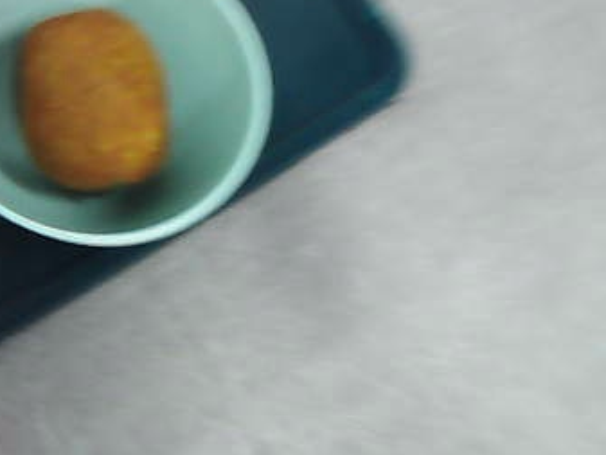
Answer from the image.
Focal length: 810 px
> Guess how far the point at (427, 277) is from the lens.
~37 cm
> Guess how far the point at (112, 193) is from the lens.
~34 cm
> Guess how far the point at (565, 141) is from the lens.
~41 cm
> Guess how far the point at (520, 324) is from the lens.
~38 cm
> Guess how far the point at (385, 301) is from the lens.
~37 cm
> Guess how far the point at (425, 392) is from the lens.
~36 cm
